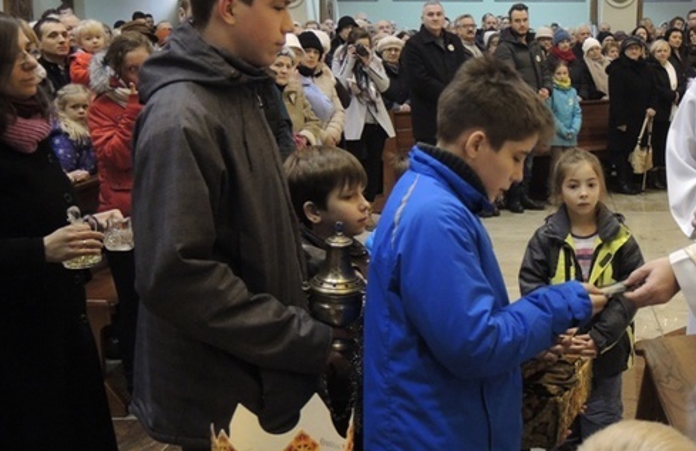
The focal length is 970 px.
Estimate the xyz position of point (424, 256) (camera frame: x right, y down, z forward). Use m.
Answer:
(0.15, 0.06, 1.84)

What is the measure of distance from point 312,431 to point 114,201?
2.93 m

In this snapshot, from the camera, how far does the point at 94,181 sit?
4.90m

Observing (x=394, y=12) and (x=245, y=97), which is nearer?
(x=245, y=97)

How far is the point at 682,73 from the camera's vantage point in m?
10.1

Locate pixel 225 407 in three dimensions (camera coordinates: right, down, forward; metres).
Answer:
(-0.24, 0.36, 1.94)

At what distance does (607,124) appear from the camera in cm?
981

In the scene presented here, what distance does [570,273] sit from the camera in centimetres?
325

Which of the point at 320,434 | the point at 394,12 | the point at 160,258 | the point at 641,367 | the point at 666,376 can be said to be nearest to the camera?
the point at 320,434

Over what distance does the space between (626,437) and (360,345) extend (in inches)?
33.6

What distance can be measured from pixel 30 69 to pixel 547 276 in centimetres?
177

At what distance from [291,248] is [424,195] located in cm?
30

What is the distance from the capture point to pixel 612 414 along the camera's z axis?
3233 millimetres

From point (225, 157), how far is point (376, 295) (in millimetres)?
411

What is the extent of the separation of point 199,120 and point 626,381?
3049 mm

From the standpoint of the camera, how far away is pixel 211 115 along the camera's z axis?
6.04ft

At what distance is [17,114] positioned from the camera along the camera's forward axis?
242 centimetres

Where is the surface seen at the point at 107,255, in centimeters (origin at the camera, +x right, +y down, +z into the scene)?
(-100, 12, 416)

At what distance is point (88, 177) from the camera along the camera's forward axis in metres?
4.87

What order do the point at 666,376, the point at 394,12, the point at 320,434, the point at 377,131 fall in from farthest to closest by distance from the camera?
1. the point at 394,12
2. the point at 377,131
3. the point at 666,376
4. the point at 320,434

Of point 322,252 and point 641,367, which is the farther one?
point 641,367

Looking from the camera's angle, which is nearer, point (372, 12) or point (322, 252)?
point (322, 252)

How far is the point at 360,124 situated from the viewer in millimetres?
7392
